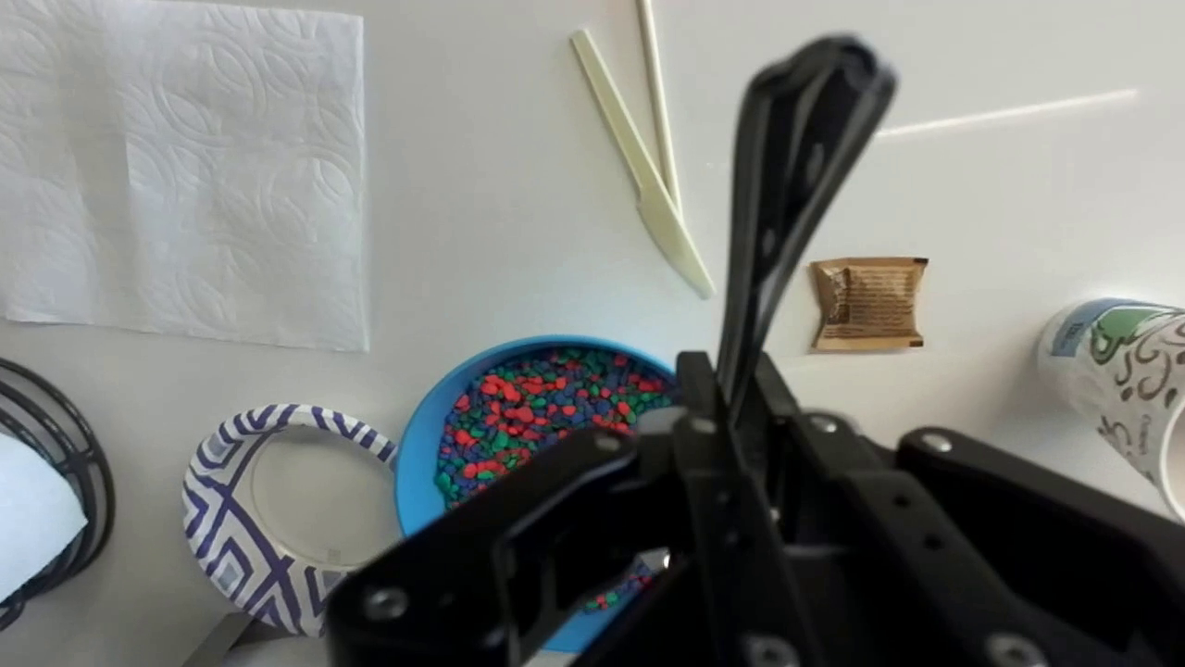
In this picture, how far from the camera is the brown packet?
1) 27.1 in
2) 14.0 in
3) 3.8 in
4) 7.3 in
2
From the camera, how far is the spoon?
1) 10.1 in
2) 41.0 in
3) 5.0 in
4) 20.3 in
3
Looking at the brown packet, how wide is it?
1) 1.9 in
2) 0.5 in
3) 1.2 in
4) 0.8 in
1
